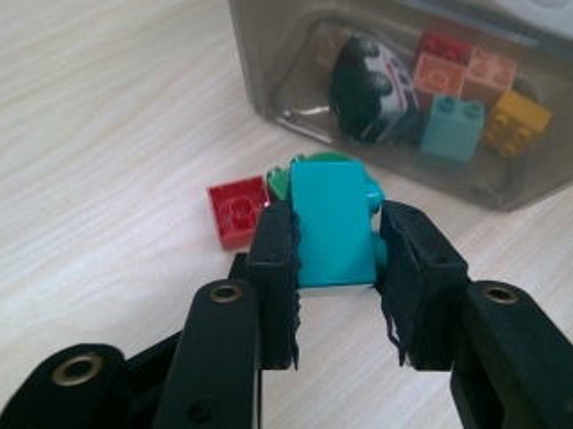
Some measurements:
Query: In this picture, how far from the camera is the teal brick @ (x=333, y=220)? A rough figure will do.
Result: Approx. 10 cm
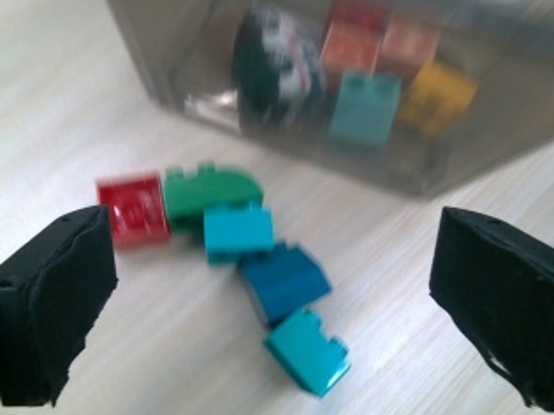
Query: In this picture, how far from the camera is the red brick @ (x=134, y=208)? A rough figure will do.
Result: Approx. 18 cm
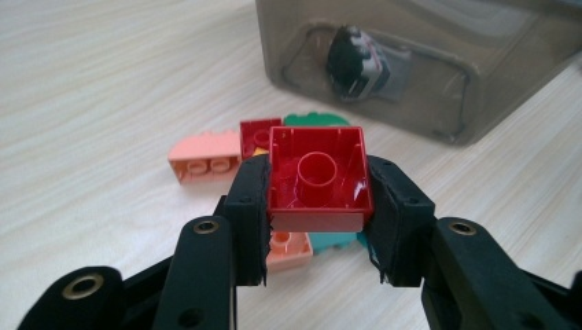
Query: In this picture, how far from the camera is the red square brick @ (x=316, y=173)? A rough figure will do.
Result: Approx. 11 cm
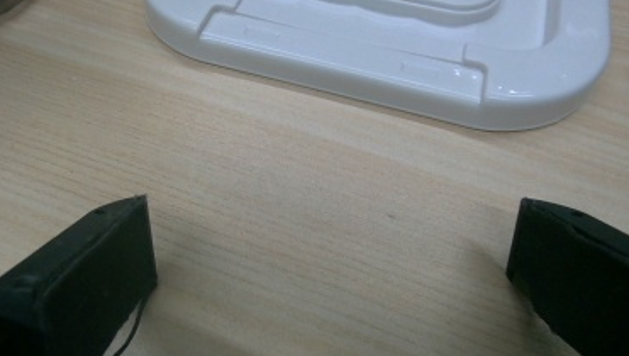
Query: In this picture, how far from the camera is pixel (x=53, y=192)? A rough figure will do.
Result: Approx. 10 cm
